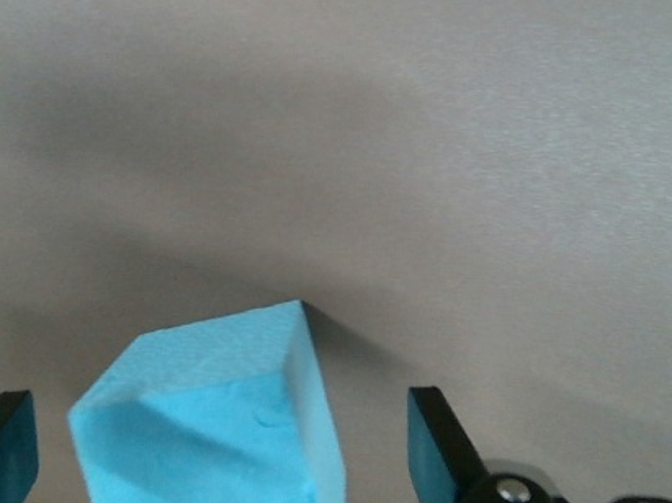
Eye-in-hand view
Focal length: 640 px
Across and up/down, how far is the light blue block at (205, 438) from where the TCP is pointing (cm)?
Left: 0.4cm / down: 0.4cm

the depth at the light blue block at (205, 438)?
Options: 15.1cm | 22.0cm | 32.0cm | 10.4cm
15.1cm

